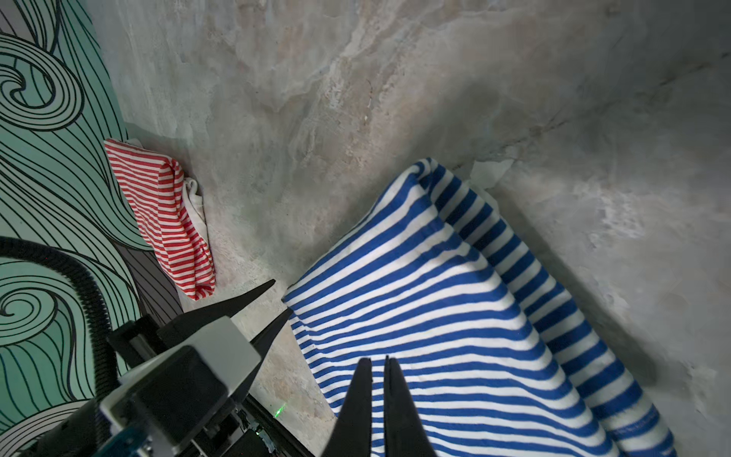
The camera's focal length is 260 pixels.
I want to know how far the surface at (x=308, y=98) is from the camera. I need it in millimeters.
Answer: 184 millimeters
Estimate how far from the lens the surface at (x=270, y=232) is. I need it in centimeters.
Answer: 26.1 centimeters
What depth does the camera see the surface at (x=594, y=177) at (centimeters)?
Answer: 10.8 centimeters
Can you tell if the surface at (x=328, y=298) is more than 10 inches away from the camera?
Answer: no
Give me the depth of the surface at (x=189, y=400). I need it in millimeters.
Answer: 114 millimeters
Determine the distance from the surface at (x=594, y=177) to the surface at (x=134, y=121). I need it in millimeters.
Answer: 550 millimeters
